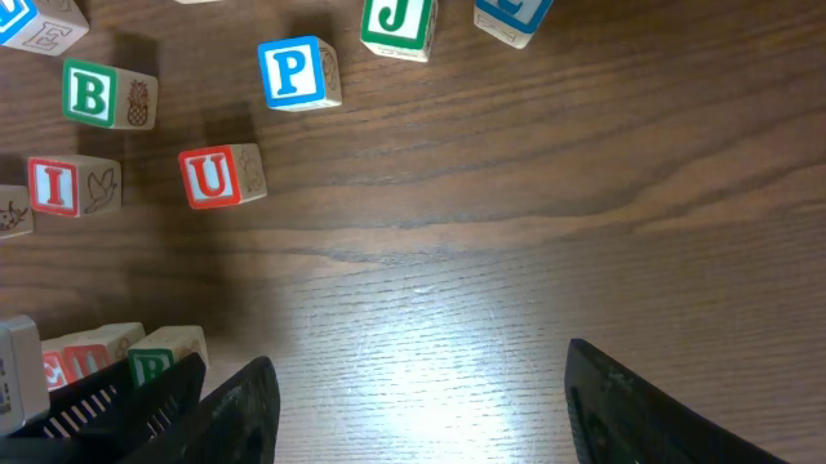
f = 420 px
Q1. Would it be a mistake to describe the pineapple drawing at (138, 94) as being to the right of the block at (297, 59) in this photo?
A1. yes

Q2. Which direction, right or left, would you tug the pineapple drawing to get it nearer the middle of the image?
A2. right

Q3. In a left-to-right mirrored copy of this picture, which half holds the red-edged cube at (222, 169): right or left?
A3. right

